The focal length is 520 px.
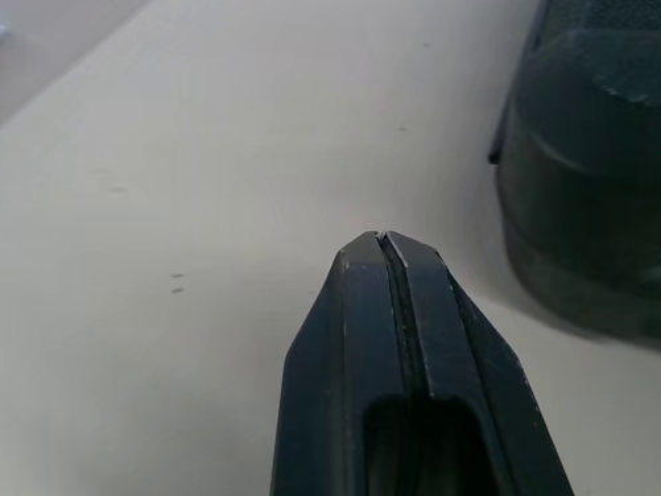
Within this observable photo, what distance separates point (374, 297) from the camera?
71 mm

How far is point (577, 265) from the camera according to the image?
0.11 meters

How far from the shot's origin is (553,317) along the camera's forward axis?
0.422ft

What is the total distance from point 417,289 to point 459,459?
0.02 m

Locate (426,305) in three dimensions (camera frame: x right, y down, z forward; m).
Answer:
(0.013, 0.008, 0.070)

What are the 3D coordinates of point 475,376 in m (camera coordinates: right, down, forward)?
(0.017, 0.015, 0.063)

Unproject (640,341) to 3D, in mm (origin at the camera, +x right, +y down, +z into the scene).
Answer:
(74, 22, 122)

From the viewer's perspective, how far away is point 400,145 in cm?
16.1

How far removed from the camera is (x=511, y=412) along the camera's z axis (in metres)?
0.06

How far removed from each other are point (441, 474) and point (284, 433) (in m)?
0.02

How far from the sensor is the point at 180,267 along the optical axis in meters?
0.16

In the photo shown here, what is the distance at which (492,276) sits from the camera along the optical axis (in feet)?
0.44

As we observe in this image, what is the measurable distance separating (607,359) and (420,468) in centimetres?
7.7

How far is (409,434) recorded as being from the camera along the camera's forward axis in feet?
0.21

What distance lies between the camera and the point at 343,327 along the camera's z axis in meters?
0.07
